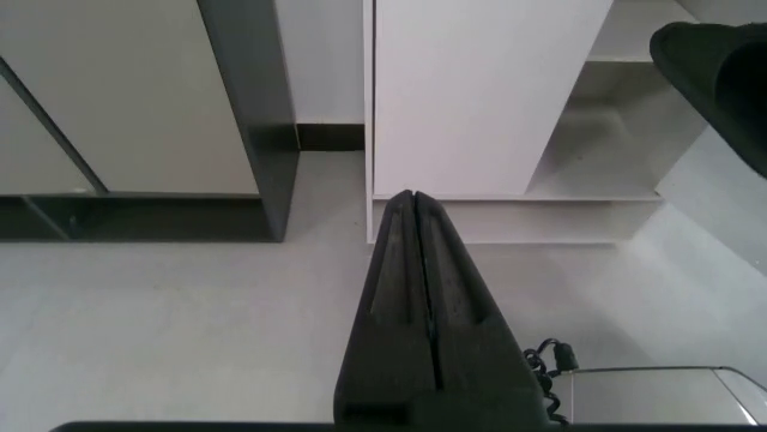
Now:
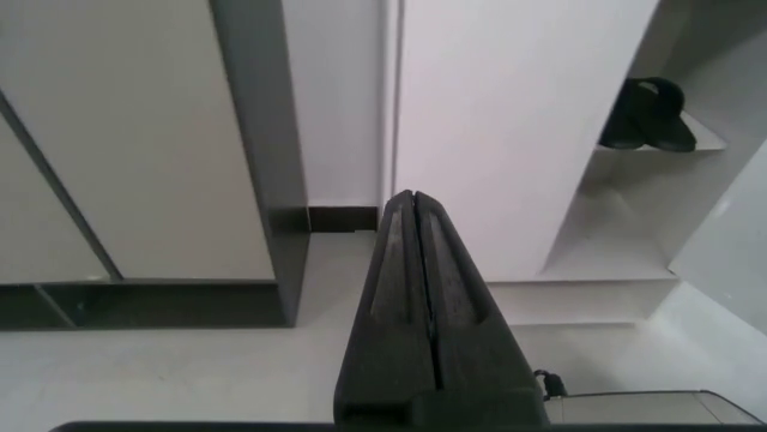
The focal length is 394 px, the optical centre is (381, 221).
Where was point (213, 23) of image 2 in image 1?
out of view
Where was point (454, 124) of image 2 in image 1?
[437, 27]
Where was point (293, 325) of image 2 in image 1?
[281, 240]
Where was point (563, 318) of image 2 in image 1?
[546, 238]
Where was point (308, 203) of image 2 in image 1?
[296, 120]
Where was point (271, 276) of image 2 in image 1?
[255, 191]
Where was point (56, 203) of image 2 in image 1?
[28, 112]
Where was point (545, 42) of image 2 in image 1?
out of view
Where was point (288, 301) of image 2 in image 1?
[274, 217]
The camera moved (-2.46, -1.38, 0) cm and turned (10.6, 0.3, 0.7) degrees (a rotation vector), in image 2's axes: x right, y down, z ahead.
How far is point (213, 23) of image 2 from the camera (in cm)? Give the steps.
Match in image 1: out of view, so can't triangulate
Depth ≈ 33.8 cm
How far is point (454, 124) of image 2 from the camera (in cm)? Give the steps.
Match in image 1: (437, 27)
Lens distortion: small
With the camera's turn undone = (437, 27) rotated by (-10.6, -0.3, -0.7) degrees = (429, 110)
Parallax in x = 429 - 454 = -25 px
Pixels from centre = 429 - 381 = 48 px
Depth = (focal length × move right - pixels from centre × move ahead) / parallax = (394 × (-2.46) - 48 × 0) / (-25) = (-969.24 - 0) / (-25) = -969.24 / (-25) = 38.8 cm
